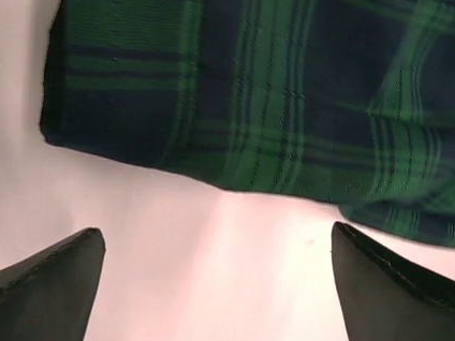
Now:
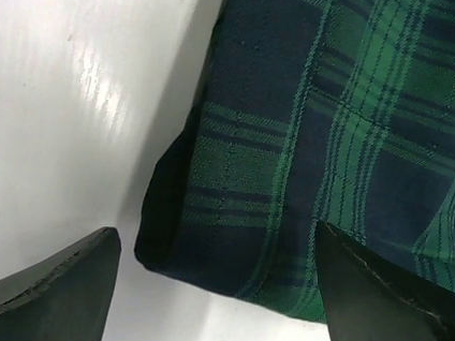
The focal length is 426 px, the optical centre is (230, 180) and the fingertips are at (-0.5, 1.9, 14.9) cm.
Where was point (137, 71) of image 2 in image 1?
out of view
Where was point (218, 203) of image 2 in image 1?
[110, 64]
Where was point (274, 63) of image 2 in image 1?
out of view
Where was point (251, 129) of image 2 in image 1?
out of view
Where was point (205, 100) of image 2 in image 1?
out of view
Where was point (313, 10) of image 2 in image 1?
out of view
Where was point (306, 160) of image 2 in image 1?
[218, 8]
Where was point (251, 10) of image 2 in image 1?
out of view
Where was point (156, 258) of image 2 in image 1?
[54, 131]
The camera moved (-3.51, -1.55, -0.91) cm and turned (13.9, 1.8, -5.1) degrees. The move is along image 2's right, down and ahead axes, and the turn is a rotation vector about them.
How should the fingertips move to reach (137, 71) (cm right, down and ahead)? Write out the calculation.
Match in image 1: out of view, so can't triangulate
Estimated depth ≈ 14.5 cm
Right of the camera = (x − centre x) × depth ÷ focal length = (137 − 230) × 14.5 ÷ 426 = -3.2 cm
Down from the camera = (y − centre y) × depth ÷ focal length = (71 − 180) × 14.5 ÷ 426 = -3.7 cm
From the fingertips = (right, down, depth) − fingertips = (-3.2, -3.7, 14.5) − (-0.5, 1.9, 14.9) = (-2.7, -5.6, -0.4) cm
Between the fingers? no
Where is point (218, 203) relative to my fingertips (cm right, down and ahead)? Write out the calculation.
Match in image 1: (110, 64)
Lens distortion: small
With the camera's turn undone = (110, 64) rotated by (-13.9, -1.8, 5.1) degrees = (106, 159)
Shift in x = 106 − 218 = -112 px
Pixels from centre = 106 − 230 = -124 px
Depth = (focal length × move right − pixels from centre × move ahead) ÷ shift = (426 × (-3.51) − (-124) × (-0.91)) ÷ (-112) = (-1495.26 − 112.84) ÷ (-112) = -1608.1 ÷ (-112) = 14.4 cm
Right of the camera = (x − centre x) × depth ÷ focal length = (218 − 230) × 14.4 ÷ 426 = -0.4 cm
Down from the camera = (y − centre y) × depth ÷ focal length = (203 − 180) × 14.4 ÷ 426 = 0.8 cm
From the fingertips = (right, down, depth) − fingertips = (-0.4, 0.8, 14.4) − (-0.5, 1.9, 14.9) = (0.1, -1.1, -0.5) cm
Between the fingers? maybe
